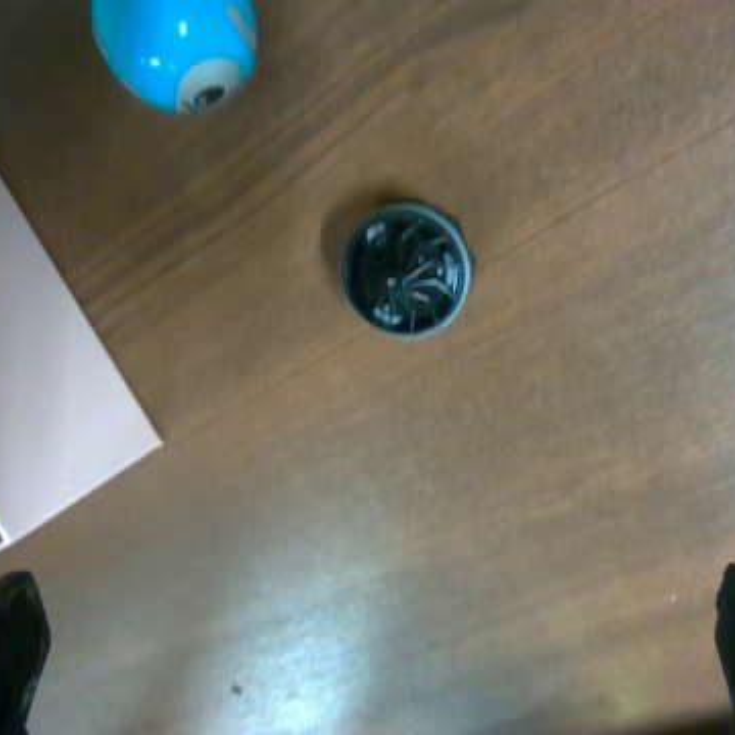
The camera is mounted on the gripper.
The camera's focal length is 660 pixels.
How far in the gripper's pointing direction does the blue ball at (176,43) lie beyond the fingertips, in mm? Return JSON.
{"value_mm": 183}
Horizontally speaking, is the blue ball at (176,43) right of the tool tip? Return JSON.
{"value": false}
